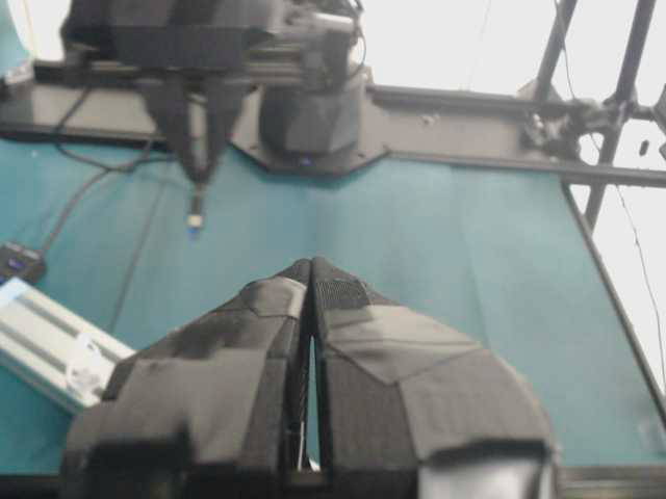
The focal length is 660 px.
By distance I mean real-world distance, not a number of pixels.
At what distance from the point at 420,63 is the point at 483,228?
31.11 inches

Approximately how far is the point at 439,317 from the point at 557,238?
19.3 cm

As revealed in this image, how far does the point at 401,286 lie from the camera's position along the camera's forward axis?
2.115 feet

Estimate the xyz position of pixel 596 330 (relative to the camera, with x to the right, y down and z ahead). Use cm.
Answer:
(25.9, 8.0, 62.1)

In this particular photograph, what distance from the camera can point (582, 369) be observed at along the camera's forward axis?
1.913ft

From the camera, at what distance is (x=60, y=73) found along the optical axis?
0.906m

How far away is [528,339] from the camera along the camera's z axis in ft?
1.985

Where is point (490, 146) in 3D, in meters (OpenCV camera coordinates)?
(0.218, -0.126, 0.847)

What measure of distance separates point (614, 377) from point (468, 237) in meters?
0.203

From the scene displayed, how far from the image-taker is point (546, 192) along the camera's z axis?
0.779 m

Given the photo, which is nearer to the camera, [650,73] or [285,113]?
[285,113]

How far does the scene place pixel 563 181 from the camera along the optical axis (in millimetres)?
801

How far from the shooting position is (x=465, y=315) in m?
0.621

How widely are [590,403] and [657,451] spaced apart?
0.198 feet

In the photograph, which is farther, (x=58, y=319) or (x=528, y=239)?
(x=528, y=239)

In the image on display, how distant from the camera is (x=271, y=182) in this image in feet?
2.459

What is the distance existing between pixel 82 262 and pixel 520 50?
1106 millimetres

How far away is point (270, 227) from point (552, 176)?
1.177 feet

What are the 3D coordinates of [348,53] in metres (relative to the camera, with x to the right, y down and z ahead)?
(0.030, -0.210, 0.726)

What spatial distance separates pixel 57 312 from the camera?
554mm

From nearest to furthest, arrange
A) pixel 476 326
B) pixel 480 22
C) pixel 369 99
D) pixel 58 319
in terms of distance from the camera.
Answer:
pixel 58 319 → pixel 476 326 → pixel 369 99 → pixel 480 22

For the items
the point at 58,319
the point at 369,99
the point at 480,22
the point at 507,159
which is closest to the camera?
the point at 58,319

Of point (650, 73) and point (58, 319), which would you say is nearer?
point (58, 319)
